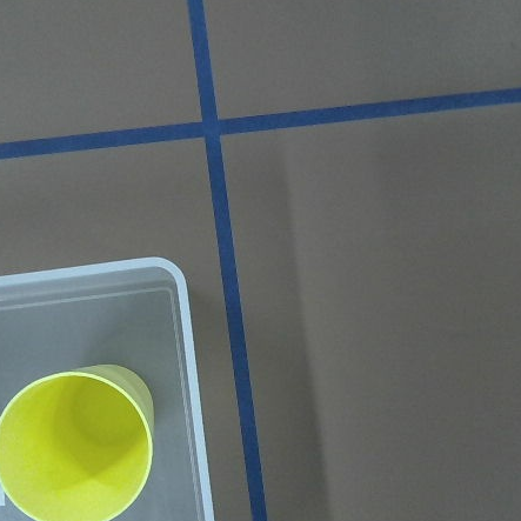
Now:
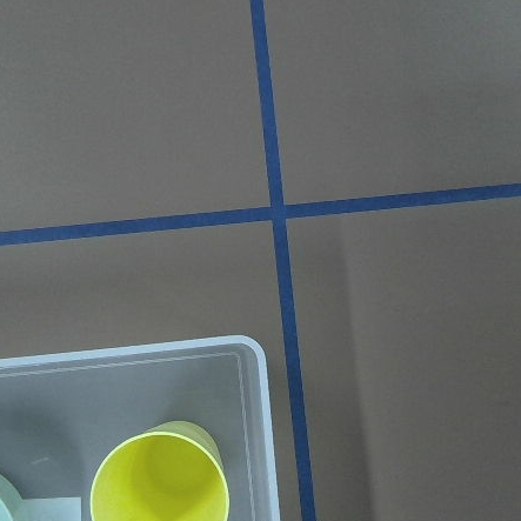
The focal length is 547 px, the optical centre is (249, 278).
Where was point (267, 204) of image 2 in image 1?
[199, 118]
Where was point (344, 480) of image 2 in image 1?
[290, 421]
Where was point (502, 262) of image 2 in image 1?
[460, 181]
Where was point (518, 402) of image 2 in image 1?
[476, 332]
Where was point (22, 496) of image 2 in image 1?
out of view
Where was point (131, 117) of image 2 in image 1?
[37, 19]
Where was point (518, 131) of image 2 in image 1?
[477, 32]
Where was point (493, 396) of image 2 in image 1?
[449, 327]
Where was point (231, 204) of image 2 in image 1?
[157, 119]
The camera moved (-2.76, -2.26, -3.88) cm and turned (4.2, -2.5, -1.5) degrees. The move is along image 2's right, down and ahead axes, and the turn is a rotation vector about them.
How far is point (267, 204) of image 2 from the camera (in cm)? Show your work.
In image 1: (199, 118)
Lens distortion: small
With the camera's turn undone = (199, 118) rotated by (-4.2, 2.5, 1.5) degrees = (227, 160)
Parallax in y = 160 − 204 = -44 px
Pixels from centre = 160 − 278 = -118 px
Depth = (focal length × move down − pixels from centre × move ahead) ÷ parallax = (547 × (-2.26) − (-118) × (-3.88)) ÷ (-44) = (-1236.22 − 457.84) ÷ (-44) = -1694.06 ÷ (-44) = 38.5 cm
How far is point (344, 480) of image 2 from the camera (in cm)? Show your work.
In image 1: (290, 421)
Lens distortion: small
With the camera's turn undone = (290, 421) rotated by (-4.2, 2.5, 1.5) degrees = (311, 467)
Parallax in x = 311 − 344 = -33 px
Pixels from centre = 311 − 249 = 62 px
Depth = (focal length × move right − pixels from centre × move ahead) ÷ parallax = (547 × (-2.76) − 62 × (-3.88)) ÷ (-33) = (-1509.72 − (-240.56)) ÷ (-33) = -1269.16 ÷ (-33) = 38.5 cm
